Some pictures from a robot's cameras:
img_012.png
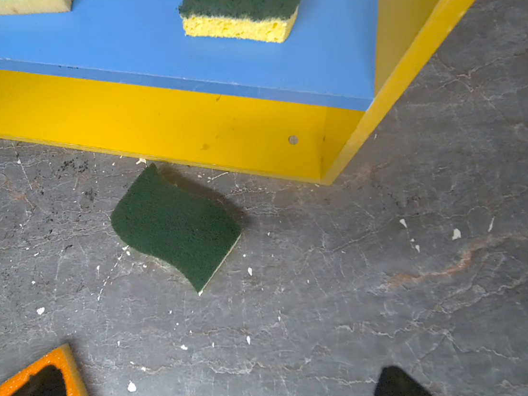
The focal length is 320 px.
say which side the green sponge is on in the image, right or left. left
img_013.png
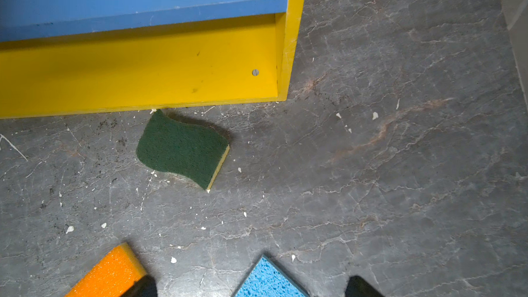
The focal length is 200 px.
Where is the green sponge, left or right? left
